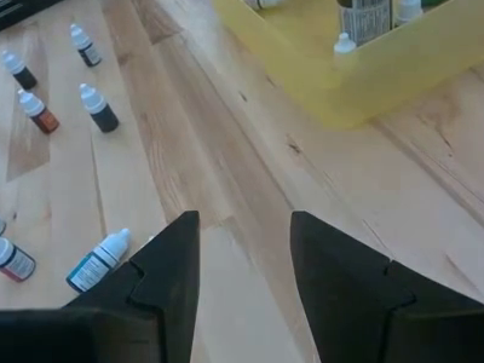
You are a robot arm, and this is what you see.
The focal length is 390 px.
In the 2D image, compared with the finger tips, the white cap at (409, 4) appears higher.
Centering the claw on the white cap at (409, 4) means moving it 12.9 centimeters to the right and 6.1 centimeters up.
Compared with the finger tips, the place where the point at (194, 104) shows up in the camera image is higher.
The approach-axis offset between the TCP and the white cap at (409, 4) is 19.7 centimeters.
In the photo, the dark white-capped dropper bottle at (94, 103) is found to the left of the gripper.
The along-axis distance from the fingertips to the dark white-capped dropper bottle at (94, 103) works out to 23.8 centimeters.
